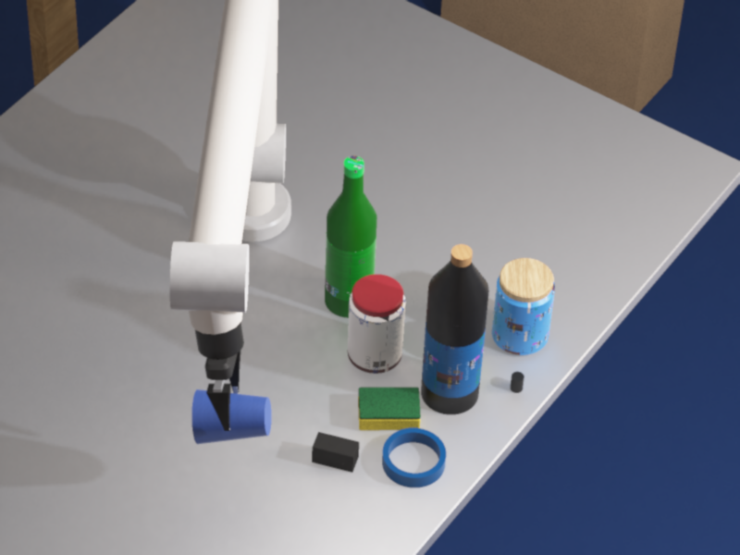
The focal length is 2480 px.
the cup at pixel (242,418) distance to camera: 3.47 metres
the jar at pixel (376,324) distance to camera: 3.68 metres
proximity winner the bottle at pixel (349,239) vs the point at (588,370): the bottle at pixel (349,239)
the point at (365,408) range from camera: 3.68 metres
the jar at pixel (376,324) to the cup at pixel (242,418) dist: 0.31 metres
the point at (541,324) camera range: 3.76 metres
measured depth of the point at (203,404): 3.48 metres
